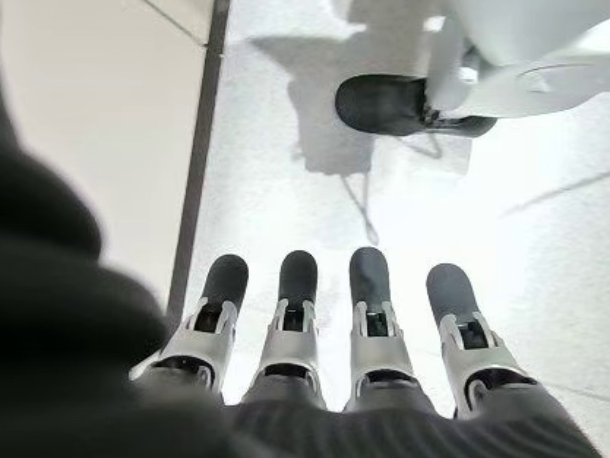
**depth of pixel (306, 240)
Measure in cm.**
About 56.4 cm.

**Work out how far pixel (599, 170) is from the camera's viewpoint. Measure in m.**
About 0.496 m.

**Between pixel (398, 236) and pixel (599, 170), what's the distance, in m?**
About 0.227 m.

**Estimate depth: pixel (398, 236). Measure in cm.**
About 54.3 cm.

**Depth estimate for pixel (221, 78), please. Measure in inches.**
About 22.3 in.

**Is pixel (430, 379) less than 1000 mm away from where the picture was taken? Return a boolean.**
True

